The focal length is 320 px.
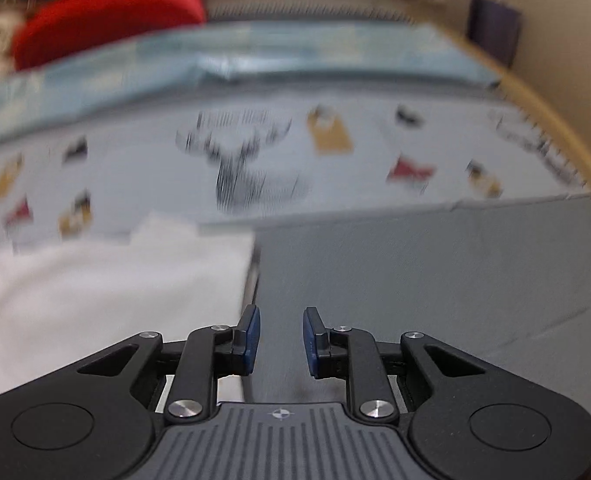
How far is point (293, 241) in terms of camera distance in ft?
1.199

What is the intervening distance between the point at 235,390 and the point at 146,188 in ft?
1.003

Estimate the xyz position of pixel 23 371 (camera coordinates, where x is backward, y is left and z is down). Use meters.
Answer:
(-0.213, 0.262, 0.130)

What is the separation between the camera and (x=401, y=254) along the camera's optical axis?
358 mm

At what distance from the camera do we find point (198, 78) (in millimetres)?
607

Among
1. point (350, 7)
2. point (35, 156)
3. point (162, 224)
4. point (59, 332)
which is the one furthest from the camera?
point (350, 7)

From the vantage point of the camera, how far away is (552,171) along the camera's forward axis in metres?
0.484

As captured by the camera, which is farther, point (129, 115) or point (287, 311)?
point (129, 115)

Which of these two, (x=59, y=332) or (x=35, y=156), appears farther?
(x=35, y=156)

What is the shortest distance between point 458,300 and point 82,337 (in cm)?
37.8

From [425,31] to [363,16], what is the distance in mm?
386

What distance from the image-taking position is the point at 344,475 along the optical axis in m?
0.041

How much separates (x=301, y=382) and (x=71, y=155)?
536mm

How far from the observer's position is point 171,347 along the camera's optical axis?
0.284ft

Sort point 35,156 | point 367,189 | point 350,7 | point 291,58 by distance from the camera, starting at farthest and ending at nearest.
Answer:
point 350,7, point 291,58, point 35,156, point 367,189

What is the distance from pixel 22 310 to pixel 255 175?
339mm

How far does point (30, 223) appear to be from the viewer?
1.220 ft

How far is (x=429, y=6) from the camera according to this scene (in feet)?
3.515

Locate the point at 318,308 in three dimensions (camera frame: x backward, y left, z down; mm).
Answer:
(-313, -22, 67)

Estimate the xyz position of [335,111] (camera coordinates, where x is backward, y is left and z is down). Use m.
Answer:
(-0.552, -0.074, -0.230)

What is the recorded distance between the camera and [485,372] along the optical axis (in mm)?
66

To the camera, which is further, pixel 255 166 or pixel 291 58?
pixel 291 58

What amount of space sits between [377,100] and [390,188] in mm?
266
